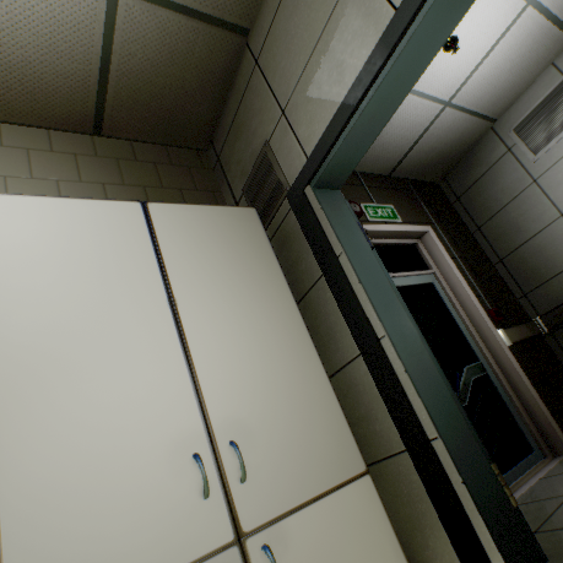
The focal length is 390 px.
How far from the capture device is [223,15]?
2.49 meters

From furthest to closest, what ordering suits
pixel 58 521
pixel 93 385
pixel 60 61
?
pixel 60 61
pixel 93 385
pixel 58 521

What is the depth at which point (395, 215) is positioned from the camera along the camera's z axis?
408 centimetres

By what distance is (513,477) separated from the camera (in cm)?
292

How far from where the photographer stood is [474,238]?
15.2ft

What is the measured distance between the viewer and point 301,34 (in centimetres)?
217

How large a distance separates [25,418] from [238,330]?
78cm

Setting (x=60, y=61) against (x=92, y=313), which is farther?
(x=60, y=61)

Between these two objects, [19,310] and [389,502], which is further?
[389,502]

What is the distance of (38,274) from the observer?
61.3 inches

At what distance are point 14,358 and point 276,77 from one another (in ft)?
6.54

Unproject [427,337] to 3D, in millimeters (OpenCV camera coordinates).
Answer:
(1348, 518, 3461)

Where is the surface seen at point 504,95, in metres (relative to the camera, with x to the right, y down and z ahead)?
(2.39, -1.99, 3.96)

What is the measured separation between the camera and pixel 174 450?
1386 millimetres

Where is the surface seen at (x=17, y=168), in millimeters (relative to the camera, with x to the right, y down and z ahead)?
(-1538, -666, 2532)

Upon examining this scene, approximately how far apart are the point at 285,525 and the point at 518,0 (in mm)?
4052

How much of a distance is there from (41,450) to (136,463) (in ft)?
0.88

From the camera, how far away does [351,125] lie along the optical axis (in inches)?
75.0

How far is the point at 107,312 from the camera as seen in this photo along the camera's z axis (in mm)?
1575

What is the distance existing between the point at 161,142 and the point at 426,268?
2.81 m

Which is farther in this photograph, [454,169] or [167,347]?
[454,169]

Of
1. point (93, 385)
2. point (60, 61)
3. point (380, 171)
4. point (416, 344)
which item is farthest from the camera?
point (380, 171)

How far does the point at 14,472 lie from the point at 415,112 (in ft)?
13.0
